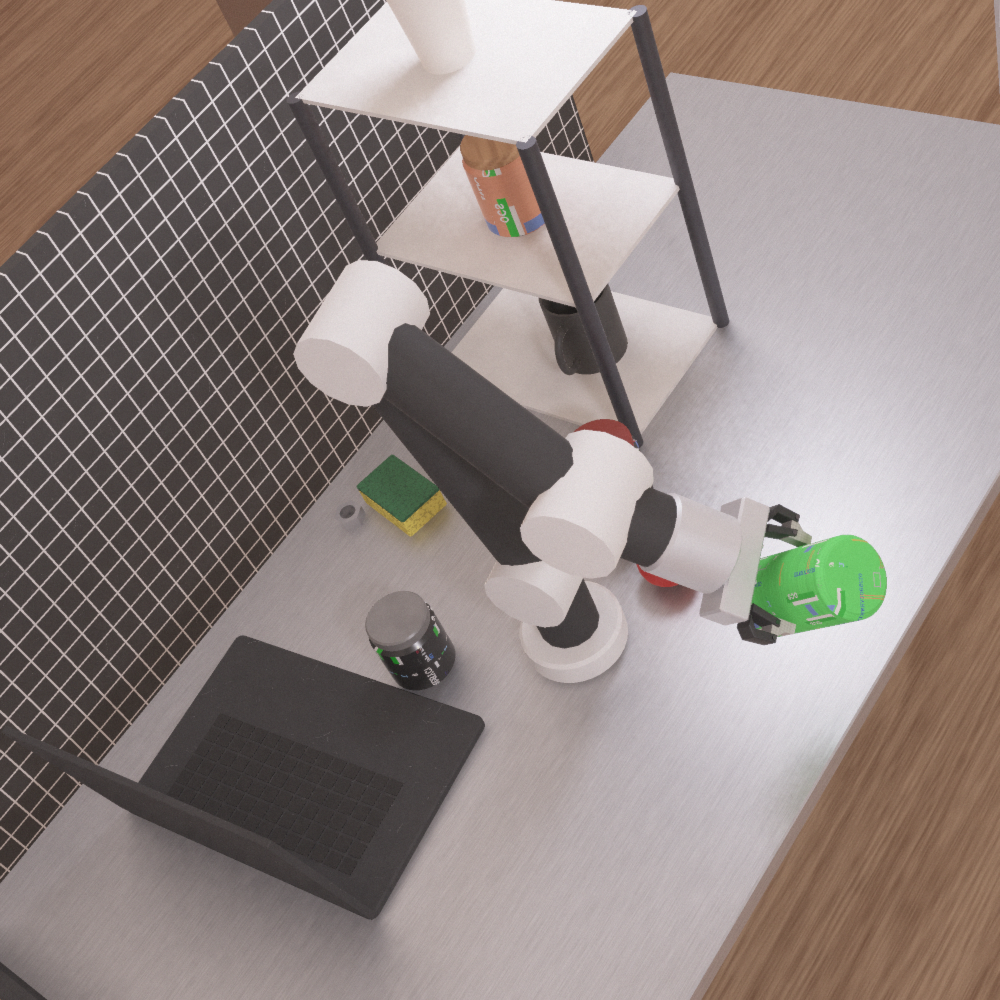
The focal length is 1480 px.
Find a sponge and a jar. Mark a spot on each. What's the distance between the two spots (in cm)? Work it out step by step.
Sponge: pixel (401, 495), depth ≈ 179.8 cm
Jar: pixel (410, 640), depth ≈ 158.2 cm
Gap across the image ≈ 15.7 cm
Depth gap = 179.8 - 158.2 = 21.6 cm
Distance = √(gap across the image² + depth gap²) = √(15.7² + 21.6²) = 26.7 cm
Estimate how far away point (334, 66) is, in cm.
164.0
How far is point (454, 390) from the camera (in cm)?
127.2
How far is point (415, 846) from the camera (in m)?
1.523
